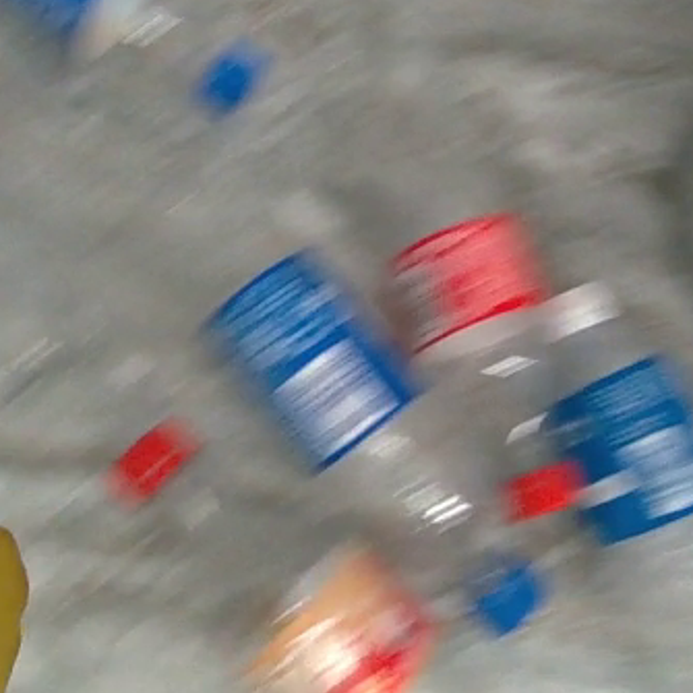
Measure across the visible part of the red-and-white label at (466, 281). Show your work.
Real span ≈ 4.3 cm
Opposite edges: (446, 230), (482, 321)
Apparent span = √((482 − 446)² + (321 − 230)²) = 98 px
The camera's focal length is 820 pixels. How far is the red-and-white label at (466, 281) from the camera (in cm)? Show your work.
Depth = focal length × real span / apparent span = 820 × 4.3 / 98 = 36.0 cm
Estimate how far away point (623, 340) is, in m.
0.441
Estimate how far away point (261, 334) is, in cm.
31.9
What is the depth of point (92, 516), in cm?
31.9
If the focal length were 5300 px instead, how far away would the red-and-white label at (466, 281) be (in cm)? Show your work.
Depth = focal length × real span / apparent span = 5300 × 4.3 / 98 = 232.6 cm
